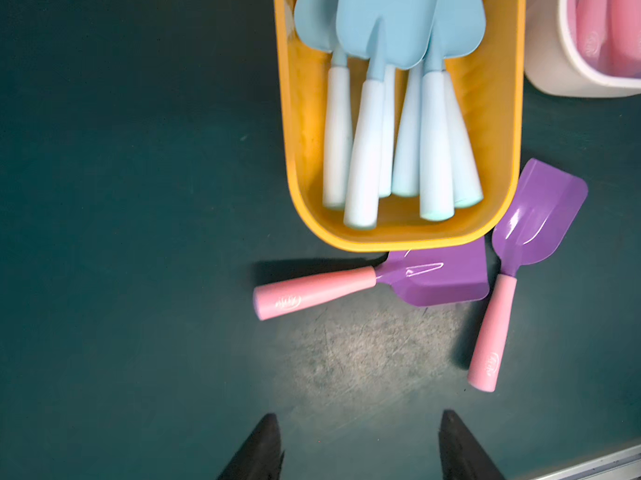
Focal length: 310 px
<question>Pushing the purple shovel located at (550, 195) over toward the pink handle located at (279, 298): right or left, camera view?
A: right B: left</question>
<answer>B</answer>
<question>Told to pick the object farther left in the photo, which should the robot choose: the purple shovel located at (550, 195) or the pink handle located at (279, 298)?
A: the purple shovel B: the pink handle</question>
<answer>B</answer>
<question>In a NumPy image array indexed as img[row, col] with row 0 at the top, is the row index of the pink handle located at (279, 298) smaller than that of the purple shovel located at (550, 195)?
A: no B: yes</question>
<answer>A</answer>
